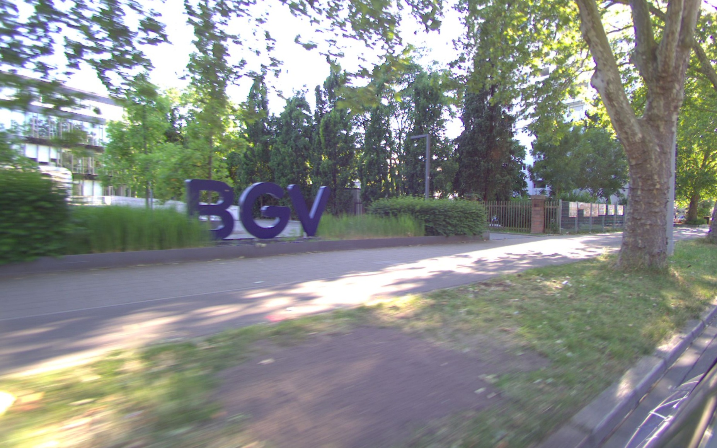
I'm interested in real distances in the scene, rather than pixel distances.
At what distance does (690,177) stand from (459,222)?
4258 cm

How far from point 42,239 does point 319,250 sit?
239 inches

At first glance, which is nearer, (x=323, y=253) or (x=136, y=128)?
(x=323, y=253)

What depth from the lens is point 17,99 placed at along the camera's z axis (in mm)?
6996

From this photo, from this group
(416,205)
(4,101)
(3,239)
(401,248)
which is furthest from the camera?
(416,205)

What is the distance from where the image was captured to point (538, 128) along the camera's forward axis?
68.6 ft

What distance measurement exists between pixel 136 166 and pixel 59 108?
12.2m

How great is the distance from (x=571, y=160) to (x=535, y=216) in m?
6.62

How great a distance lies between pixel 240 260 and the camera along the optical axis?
8783 millimetres

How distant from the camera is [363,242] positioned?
1194 centimetres

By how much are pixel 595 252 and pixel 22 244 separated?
580 inches

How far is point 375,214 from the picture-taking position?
528 inches

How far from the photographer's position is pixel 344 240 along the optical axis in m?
11.5

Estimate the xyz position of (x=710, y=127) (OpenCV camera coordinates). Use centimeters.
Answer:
(3231, -853, 3557)

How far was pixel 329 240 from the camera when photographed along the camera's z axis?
1109 centimetres

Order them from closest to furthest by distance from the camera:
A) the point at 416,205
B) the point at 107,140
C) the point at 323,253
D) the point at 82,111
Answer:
the point at 82,111
the point at 323,253
the point at 416,205
the point at 107,140

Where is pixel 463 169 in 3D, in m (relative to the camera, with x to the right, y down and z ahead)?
(7.63, -3.81, 27.85)

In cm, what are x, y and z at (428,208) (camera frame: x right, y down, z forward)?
(264, -56, 1463)

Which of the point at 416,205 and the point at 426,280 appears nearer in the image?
the point at 426,280

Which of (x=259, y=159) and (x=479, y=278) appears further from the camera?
(x=259, y=159)

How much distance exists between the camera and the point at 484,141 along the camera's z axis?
26.3 metres

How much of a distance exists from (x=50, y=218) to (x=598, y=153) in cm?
3682

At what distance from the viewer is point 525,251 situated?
1231 cm
